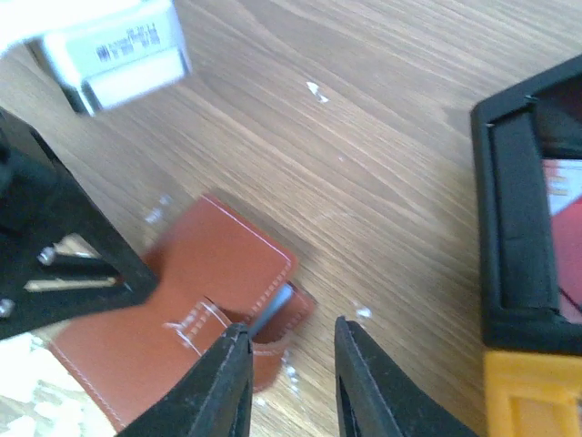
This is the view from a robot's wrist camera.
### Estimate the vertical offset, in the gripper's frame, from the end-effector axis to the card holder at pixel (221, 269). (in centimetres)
Down: 2.5 centimeters.

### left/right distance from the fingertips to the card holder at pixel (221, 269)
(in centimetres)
Left: 3.5 centimeters.

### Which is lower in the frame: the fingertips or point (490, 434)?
Point (490, 434).

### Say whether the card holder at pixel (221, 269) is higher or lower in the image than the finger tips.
Higher.

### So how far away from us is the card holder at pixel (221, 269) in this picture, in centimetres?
Around 17.1 centimeters.

